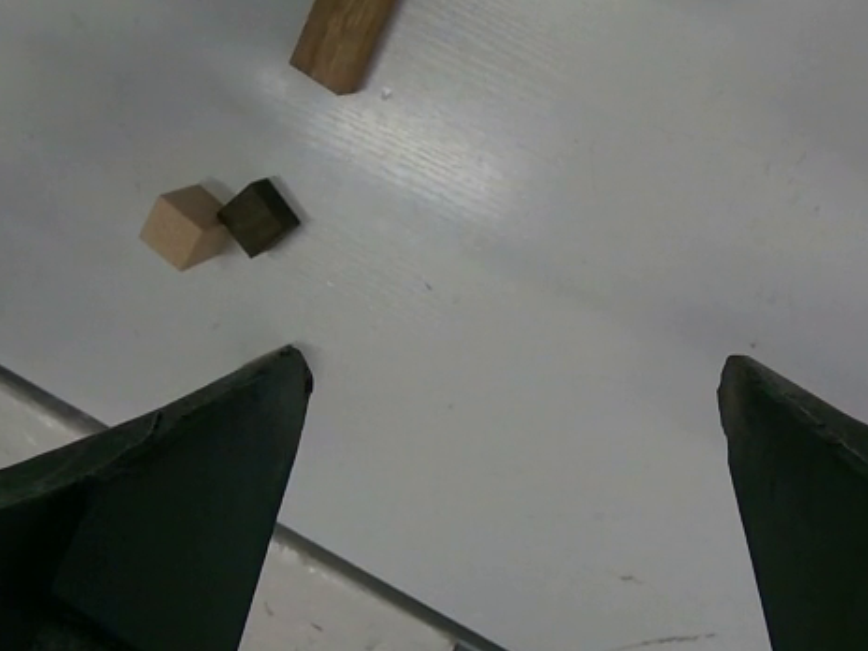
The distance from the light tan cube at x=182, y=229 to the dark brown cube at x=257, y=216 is 3.8 cm.
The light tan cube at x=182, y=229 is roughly 3.9 cm across.
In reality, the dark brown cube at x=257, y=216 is 3.2 cm wide.
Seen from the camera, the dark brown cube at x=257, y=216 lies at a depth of 37.9 cm.
